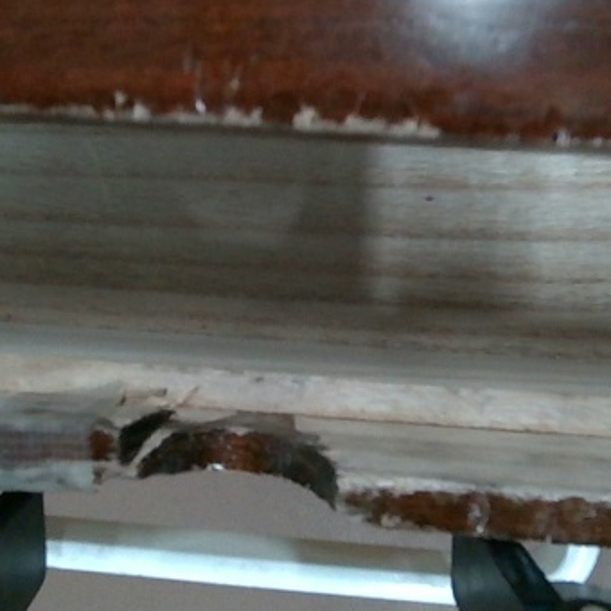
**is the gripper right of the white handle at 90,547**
Yes

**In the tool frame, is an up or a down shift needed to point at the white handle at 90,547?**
In the gripper's frame, pointing straight at the white handle at 90,547 requires the gripper to move down.

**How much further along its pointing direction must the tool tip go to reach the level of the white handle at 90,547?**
Ignoring sideways offset, the white handle at 90,547 is ahead of the fingertips along the gripper's pointing direction by 1.4 inches.

